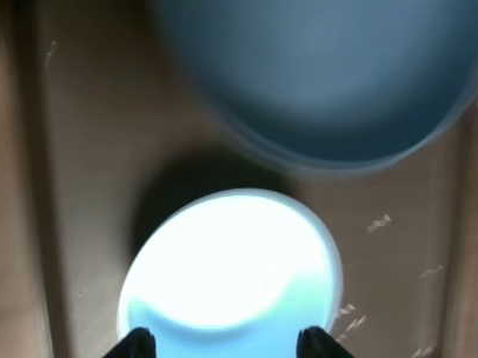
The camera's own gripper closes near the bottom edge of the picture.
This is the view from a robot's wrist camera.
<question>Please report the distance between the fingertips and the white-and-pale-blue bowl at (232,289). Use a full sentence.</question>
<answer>The distance separating the white-and-pale-blue bowl at (232,289) from the fingertips is 0.160 meters.</answer>
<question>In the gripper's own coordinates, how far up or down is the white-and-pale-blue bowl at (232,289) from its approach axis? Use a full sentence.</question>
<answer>For the arm to point straight at the white-and-pale-blue bowl at (232,289), its up/down shift in the tool frame is 0.085 meters down.</answer>
